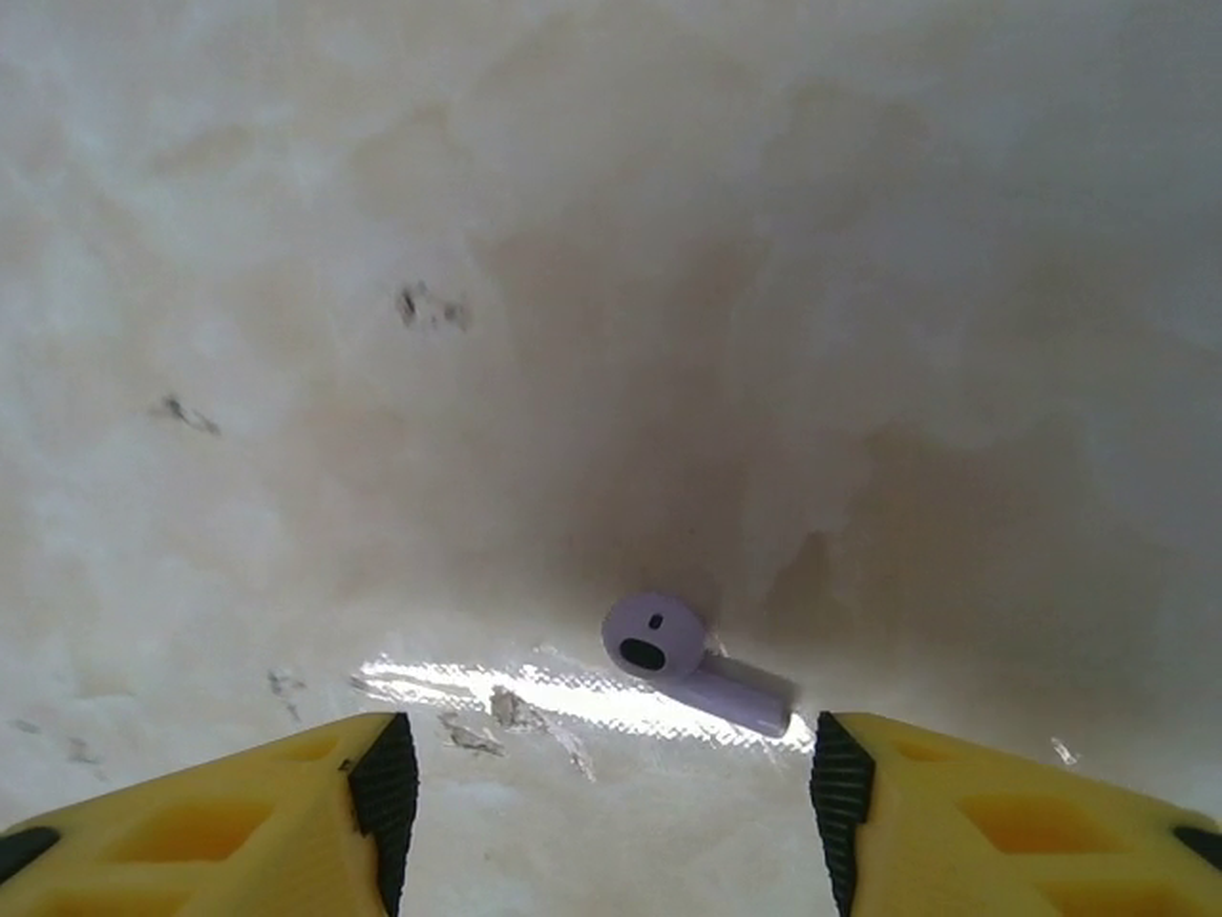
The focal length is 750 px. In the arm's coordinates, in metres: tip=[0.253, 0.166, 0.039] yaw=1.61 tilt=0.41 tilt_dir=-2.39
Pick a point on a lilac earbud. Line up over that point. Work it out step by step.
Lilac earbud: at (655, 635)
Spot straight below the gripper: (647, 693)
Error right in the image ~ 0.001 m
Error up in the image ~ 0.009 m
Image right, in the arm's axes = (cos(yaw), sin(yaw)) = (cos(1.61), sin(1.61)) = (-0.039, 0.999)
Image up, in the arm's axes = (-sin(yaw), cos(yaw)) = (-0.999, -0.039)
Move = error right * image right + error up * image up = 0.001 * (-0.039, 0.999) + 0.009 * (-0.999, -0.039) = (-0.009, 0.001) m
Goal = tip + move = (0.253, 0.166) + (-0.009, 0.001) = (0.244, 0.167) m
Distance to move = sqrt((-0.009)**2 + 0.001**2) = 0.009 m
Already lined up (within 0.02 m)? 0.009 < 0.02, so yes
